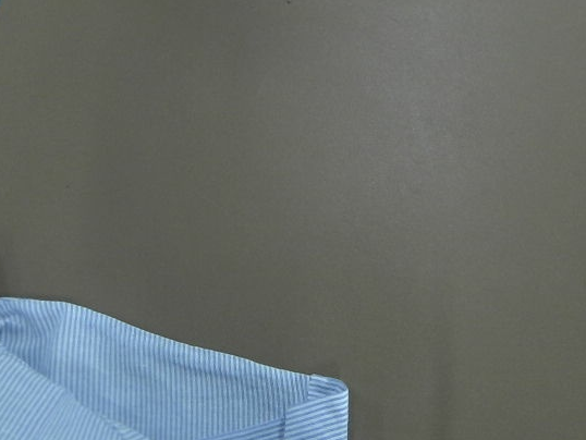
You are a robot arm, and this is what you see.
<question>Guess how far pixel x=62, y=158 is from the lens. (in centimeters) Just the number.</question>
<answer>29.2</answer>
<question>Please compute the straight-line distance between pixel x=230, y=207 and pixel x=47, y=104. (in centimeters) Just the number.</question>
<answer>12.6</answer>
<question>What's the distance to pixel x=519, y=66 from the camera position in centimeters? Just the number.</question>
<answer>30.7</answer>
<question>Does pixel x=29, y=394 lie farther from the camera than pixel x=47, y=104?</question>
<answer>no</answer>
